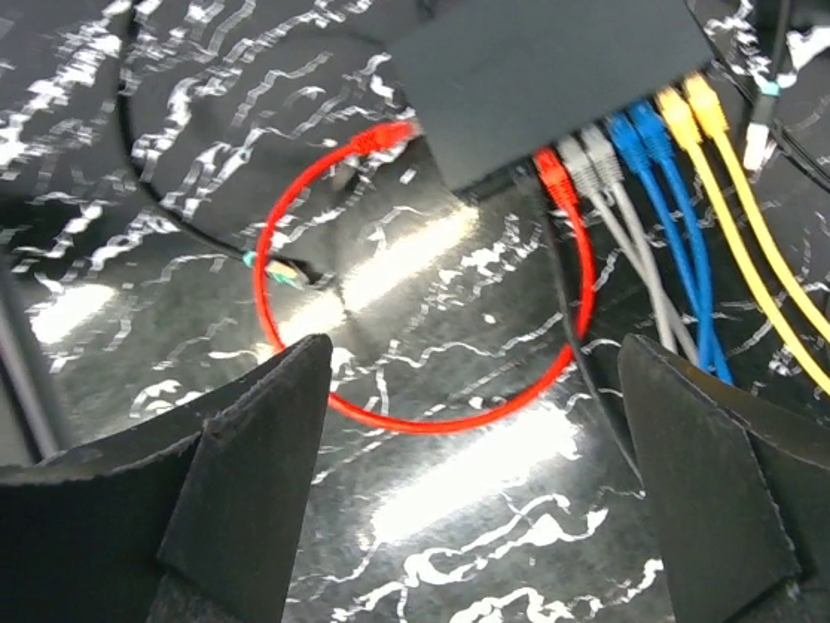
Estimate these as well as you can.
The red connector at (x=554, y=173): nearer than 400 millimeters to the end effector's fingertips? Yes.
